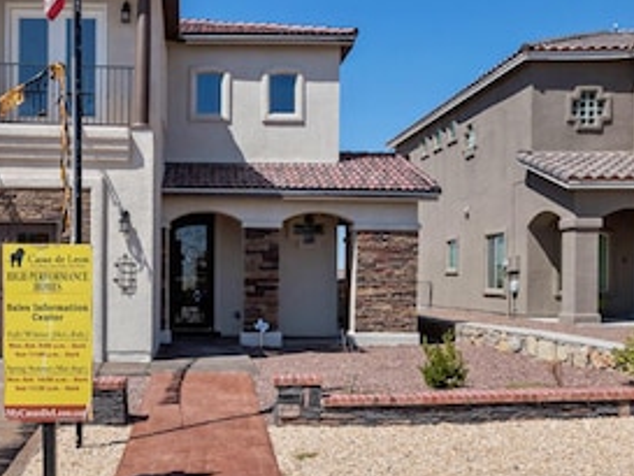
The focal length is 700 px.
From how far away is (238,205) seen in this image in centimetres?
1460

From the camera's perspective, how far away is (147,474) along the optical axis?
612 centimetres

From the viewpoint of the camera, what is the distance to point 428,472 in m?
6.33

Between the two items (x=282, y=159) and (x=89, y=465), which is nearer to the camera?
(x=89, y=465)

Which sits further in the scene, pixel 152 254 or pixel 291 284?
pixel 291 284

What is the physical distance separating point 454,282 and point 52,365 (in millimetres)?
22014

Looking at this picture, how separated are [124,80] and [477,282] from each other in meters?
14.6

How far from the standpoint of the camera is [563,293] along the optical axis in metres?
18.7

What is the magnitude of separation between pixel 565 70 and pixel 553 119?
1382 mm

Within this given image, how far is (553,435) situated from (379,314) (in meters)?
7.66

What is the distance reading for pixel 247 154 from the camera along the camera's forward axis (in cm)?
1638

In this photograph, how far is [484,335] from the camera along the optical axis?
16172 millimetres

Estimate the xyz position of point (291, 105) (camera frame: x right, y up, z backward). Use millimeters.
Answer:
(-670, 3055, -16717)

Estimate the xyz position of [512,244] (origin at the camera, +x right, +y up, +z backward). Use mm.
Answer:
(5406, -257, -21155)

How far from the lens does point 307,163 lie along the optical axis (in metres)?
16.5

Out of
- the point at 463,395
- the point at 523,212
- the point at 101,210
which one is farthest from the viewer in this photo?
the point at 523,212

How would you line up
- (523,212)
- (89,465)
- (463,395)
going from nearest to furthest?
(89,465) < (463,395) < (523,212)

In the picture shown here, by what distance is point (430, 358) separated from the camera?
9283 mm

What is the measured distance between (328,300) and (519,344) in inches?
158

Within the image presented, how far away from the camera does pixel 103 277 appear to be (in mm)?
12006

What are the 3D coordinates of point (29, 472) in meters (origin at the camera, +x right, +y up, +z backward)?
(-2.66, -2.17, -6.07)

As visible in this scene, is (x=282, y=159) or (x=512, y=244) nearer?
(x=282, y=159)

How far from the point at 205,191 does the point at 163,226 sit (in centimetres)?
114
